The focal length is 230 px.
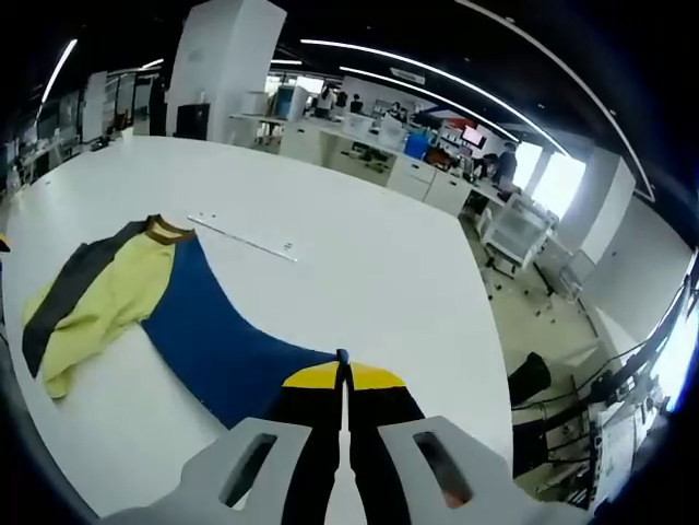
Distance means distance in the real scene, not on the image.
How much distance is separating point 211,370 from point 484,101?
632.2cm

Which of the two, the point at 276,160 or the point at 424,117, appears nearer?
the point at 276,160

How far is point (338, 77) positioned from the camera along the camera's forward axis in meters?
4.761

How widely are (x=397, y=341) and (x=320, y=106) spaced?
4569mm

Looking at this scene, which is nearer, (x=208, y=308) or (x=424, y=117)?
(x=208, y=308)

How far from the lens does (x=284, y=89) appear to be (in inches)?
71.09

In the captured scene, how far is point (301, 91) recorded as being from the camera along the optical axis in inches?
70.17

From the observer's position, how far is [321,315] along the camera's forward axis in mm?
342

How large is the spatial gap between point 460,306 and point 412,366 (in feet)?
0.679

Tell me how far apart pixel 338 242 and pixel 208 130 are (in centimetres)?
279.0

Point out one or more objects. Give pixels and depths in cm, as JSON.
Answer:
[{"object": "chair", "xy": [524, 235], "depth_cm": 160.0}, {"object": "thin pale strip", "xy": [241, 240], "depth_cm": 42.6}]

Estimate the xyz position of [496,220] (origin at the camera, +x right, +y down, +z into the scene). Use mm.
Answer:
(1265, -359, 1603)

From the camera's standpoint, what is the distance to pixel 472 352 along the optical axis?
34.6 centimetres

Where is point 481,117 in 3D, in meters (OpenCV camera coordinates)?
(3.395, -3.621, 4.148)

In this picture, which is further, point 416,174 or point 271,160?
point 416,174

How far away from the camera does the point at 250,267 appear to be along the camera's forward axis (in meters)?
0.377

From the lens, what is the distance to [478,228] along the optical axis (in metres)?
1.941

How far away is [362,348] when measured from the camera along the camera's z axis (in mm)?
312
